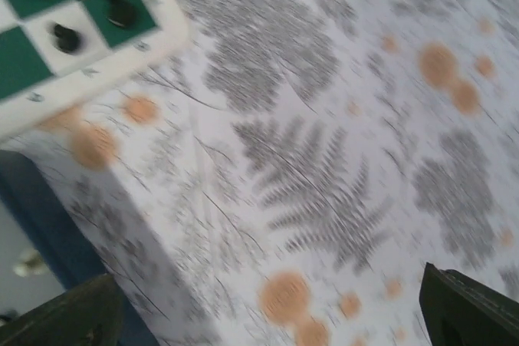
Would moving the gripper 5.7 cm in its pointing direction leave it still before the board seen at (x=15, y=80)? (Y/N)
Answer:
Y
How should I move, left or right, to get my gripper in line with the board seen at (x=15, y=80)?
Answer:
Left
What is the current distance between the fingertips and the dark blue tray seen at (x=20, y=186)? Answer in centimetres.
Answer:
Around 15.5 cm
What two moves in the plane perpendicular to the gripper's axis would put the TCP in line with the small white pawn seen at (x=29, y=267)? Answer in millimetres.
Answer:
152 mm to the left, 65 mm down
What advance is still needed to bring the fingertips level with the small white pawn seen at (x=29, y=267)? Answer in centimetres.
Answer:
Around 8.0 cm
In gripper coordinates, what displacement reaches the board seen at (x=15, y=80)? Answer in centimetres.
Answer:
16.4 cm to the left, 3.8 cm up, 13.2 cm forward
